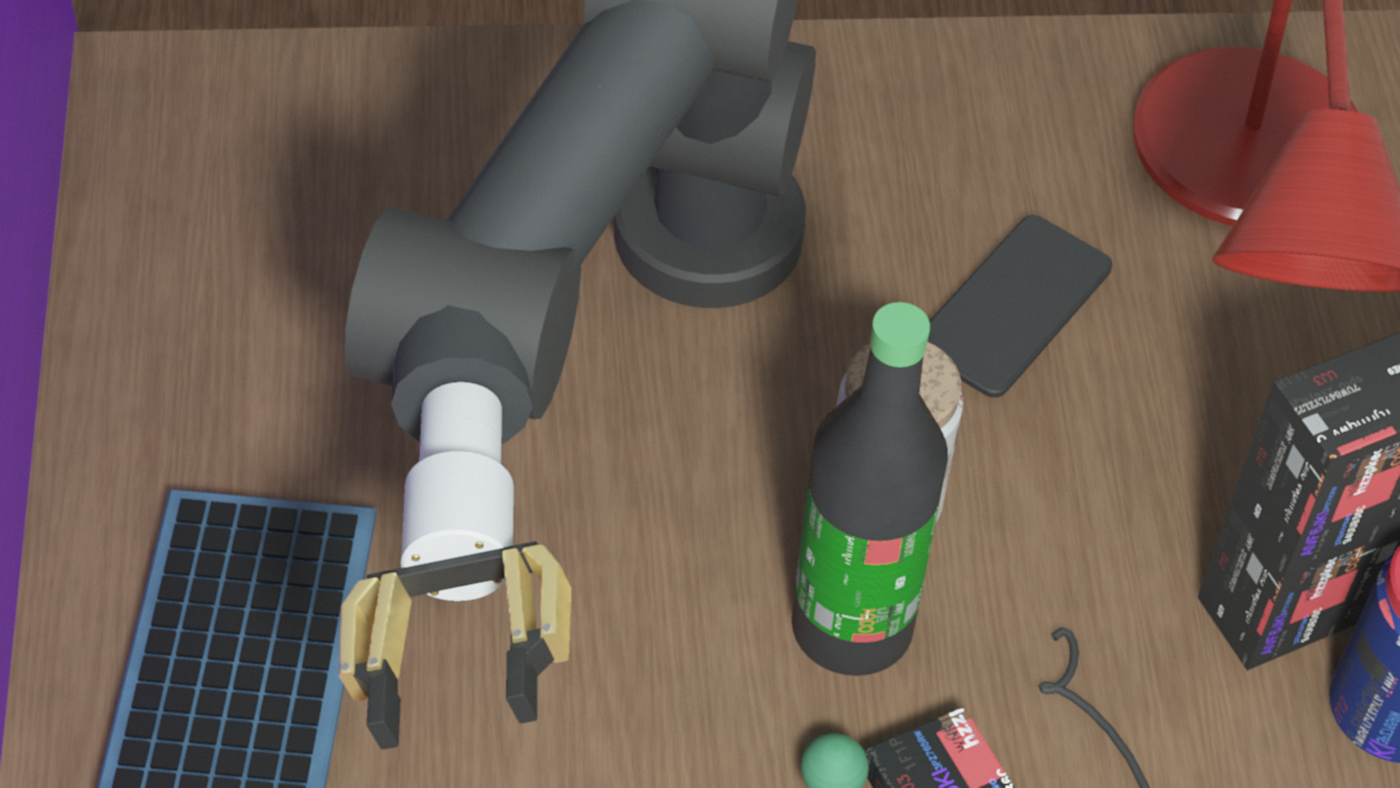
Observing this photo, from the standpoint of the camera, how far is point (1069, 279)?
1.84 meters

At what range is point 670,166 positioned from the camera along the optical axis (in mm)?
1738

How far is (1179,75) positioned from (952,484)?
0.39 metres

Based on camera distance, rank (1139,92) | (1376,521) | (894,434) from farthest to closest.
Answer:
(1139,92) → (1376,521) → (894,434)

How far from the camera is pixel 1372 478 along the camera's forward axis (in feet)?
5.03

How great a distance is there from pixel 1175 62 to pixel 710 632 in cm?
57.9

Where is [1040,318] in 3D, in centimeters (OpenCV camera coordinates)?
(22.7, -5.0, 181.8)

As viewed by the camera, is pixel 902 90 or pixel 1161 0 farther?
pixel 1161 0

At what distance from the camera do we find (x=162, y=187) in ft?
6.12

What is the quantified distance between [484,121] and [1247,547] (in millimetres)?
629

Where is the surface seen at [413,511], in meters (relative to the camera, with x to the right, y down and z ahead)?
(-0.147, 0.060, 1.395)

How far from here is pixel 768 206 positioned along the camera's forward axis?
6.006 feet

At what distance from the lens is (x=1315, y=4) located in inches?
129.66

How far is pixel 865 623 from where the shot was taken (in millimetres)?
1609

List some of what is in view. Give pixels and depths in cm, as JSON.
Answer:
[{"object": "bottle", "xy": [871, 508], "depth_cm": 151.1}]

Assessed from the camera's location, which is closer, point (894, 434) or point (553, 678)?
point (894, 434)

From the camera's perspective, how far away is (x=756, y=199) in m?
1.79

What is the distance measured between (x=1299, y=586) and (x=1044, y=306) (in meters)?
0.30
